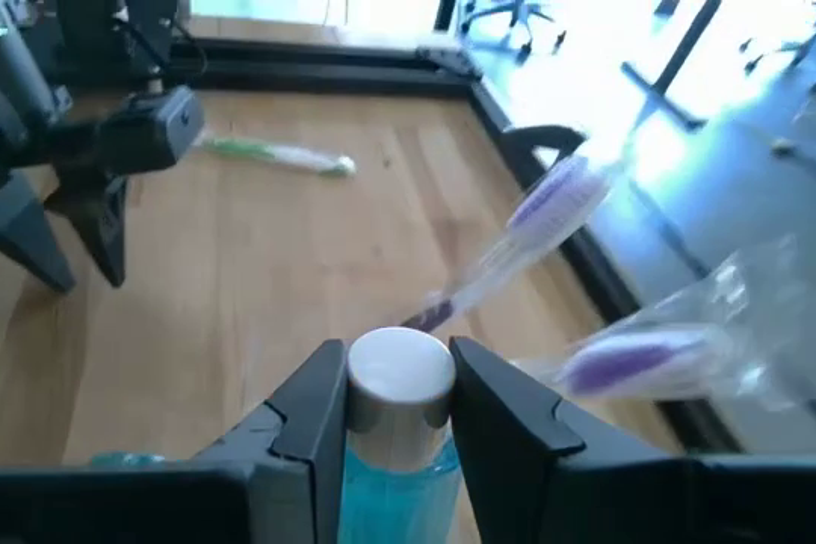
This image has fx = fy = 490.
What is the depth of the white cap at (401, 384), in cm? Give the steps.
True size ≈ 2.9 cm
Opposite edges: (401, 327), (401, 470)
Apparent size = 470 - 327 = 143 px
Depth = focal length · true size / apparent size = 490 · 2.9 / 143 = 9.9 cm
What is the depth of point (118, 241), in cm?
28.0
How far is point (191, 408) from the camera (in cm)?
24.9
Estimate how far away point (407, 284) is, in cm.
33.0
